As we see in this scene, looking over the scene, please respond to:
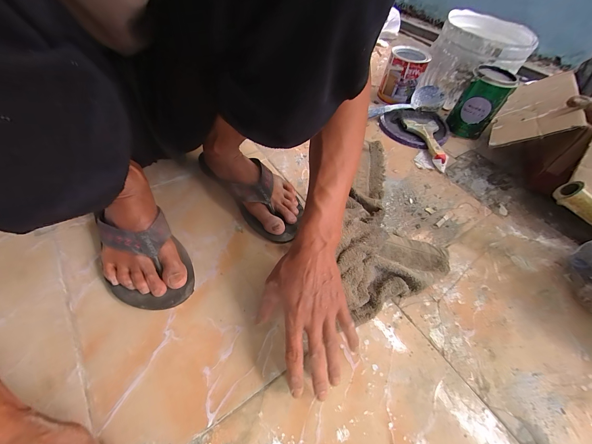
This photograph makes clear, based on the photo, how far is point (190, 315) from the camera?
14.60 inches

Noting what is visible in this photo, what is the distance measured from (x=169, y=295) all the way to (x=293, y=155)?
387 millimetres

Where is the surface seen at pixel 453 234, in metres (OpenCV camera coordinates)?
(0.306, 0.024, 0.500)

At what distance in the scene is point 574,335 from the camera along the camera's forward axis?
40.2cm

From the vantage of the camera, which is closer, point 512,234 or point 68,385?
point 68,385

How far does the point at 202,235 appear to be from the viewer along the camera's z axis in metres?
0.452

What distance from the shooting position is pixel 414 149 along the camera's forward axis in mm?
643

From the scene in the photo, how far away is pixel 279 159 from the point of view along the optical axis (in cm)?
58.3

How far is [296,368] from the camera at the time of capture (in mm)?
295

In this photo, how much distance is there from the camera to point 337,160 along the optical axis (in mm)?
329

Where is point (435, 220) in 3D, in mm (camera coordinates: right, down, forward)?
(276, -4, 511)

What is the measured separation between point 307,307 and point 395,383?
163mm

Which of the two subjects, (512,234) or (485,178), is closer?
(512,234)

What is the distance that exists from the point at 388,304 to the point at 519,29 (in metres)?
0.868

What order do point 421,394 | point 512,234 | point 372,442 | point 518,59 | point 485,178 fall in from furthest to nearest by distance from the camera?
1. point 518,59
2. point 485,178
3. point 512,234
4. point 421,394
5. point 372,442

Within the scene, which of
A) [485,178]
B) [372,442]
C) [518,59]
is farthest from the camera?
[518,59]

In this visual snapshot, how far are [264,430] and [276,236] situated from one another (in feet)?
0.868

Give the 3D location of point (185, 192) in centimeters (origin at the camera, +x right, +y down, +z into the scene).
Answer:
(-21.6, -5.8, 50.4)

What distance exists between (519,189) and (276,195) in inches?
22.64

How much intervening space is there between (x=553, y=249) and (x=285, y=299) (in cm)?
53.3

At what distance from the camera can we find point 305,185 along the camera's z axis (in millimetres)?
541

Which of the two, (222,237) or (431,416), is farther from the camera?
(222,237)

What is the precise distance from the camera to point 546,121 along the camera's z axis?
0.532 m
